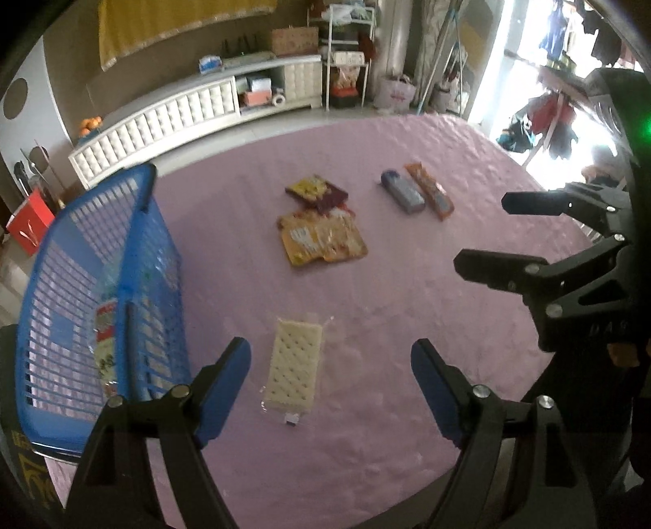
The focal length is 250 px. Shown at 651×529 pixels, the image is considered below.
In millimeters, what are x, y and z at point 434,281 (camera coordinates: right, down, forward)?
(121, 10, 268)

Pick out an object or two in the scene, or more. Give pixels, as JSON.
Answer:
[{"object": "blue basket", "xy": [102, 293]}]

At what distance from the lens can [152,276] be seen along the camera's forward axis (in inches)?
6.34

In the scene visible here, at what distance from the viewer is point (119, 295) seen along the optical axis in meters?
0.108

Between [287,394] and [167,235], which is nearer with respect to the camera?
[287,394]

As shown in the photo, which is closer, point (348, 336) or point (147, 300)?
point (147, 300)

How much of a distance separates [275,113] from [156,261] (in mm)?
1637

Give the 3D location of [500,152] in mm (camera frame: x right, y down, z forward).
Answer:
(436, -306, 468)

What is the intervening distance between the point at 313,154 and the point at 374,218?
0.577ft

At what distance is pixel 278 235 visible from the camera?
0.295m

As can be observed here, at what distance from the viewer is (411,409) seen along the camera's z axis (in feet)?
0.633

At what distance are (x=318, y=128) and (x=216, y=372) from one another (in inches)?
19.53

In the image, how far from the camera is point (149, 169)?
0.580 ft

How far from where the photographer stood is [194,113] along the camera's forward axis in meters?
1.072

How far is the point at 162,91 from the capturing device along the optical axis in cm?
90.6

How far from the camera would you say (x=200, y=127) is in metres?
1.157

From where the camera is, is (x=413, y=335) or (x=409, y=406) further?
(x=413, y=335)

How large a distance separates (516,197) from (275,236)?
0.846 feet
